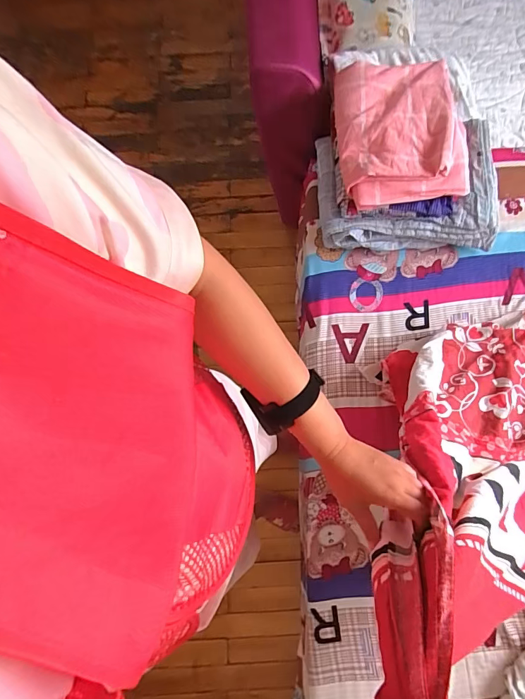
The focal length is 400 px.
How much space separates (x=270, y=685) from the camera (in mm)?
1195

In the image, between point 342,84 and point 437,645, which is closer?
point 437,645

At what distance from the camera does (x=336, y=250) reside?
106.2cm

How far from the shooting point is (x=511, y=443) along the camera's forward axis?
0.718 m

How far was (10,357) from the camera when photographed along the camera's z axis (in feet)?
0.648

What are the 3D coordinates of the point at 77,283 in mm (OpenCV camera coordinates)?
(-79, -28, 209)

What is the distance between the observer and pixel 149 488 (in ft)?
0.767

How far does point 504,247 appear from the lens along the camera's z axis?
0.966m

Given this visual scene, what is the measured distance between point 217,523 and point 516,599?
55.9 centimetres

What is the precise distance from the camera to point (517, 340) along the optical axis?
0.824 meters

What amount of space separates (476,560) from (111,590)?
418 mm

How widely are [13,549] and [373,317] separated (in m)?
0.908

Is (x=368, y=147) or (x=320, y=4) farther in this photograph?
(x=320, y=4)

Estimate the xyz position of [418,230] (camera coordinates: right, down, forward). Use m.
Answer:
(0.398, -0.290, 0.966)

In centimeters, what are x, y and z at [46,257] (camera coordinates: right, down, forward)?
(-8.8, -3.8, 20.2)

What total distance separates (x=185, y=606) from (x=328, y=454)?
0.195 meters

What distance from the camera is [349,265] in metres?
1.048

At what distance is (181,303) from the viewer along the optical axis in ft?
0.780

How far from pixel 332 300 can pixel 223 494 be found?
71.9cm

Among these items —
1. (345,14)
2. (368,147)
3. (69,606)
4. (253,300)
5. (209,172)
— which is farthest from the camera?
(209,172)

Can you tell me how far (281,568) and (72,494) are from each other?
126.2 cm

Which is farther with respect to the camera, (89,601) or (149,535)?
(149,535)

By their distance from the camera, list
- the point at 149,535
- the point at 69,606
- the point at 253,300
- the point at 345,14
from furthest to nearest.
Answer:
the point at 345,14 → the point at 253,300 → the point at 149,535 → the point at 69,606
